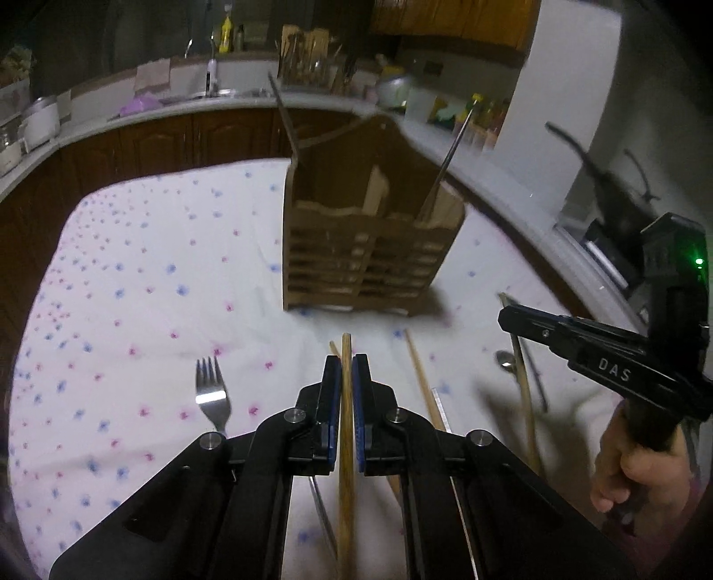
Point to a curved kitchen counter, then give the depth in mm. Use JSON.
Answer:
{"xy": [146, 116], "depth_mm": 730}

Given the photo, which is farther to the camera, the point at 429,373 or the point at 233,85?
the point at 233,85

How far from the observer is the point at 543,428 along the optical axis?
0.21 metres

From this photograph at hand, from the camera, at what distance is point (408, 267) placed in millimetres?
244

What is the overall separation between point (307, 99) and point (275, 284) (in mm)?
1209

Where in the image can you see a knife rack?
(308, 53)

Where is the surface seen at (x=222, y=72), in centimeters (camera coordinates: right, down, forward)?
(-67.8, -124.1, 106.0)

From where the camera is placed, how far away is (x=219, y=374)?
0.20 metres

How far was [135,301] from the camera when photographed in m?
0.23

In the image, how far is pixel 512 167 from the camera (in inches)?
28.80

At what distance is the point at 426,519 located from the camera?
0.131 ft

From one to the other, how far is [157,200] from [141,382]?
0.32m

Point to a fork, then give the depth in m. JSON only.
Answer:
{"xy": [213, 395], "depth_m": 0.191}

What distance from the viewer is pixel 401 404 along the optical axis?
0.719 feet

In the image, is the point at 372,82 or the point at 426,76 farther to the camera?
the point at 372,82

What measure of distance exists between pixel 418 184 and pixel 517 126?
80.2 centimetres

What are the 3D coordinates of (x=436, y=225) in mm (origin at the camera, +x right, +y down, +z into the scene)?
(76, -55, 210)

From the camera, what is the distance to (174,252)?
0.952 feet

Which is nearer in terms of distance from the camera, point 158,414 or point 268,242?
point 158,414

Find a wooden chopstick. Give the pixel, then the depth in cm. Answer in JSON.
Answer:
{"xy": [345, 451], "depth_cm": 10.4}

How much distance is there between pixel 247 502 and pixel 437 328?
272 millimetres

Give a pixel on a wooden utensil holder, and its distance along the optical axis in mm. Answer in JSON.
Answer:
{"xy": [365, 250], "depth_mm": 223}
